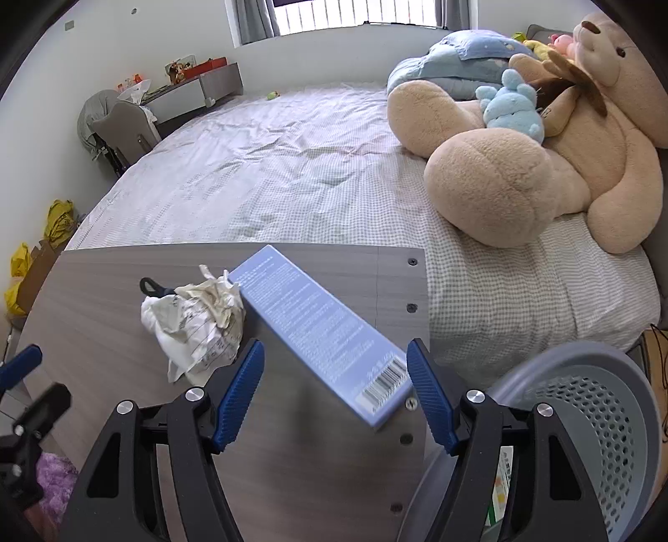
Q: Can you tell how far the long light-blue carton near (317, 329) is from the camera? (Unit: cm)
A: ~15.4cm
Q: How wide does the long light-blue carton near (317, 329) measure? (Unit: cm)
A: ~4.4cm
